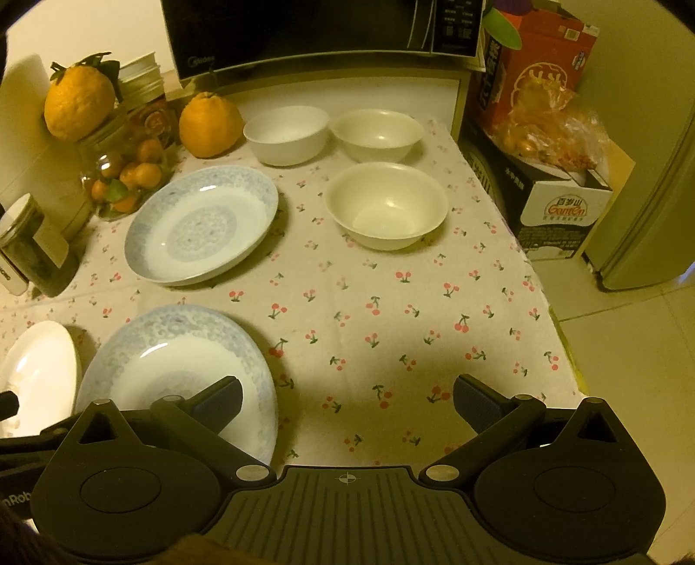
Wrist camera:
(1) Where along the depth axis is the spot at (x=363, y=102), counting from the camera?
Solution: I'd estimate 45.9 cm.
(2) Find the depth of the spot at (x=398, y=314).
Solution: Maybe 26.4 cm.
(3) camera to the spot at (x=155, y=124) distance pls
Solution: The depth is 36.7 cm.
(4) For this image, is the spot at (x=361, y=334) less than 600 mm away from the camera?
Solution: Yes
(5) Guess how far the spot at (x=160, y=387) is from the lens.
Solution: Close to 22.8 cm.
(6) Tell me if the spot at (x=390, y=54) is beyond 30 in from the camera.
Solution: No
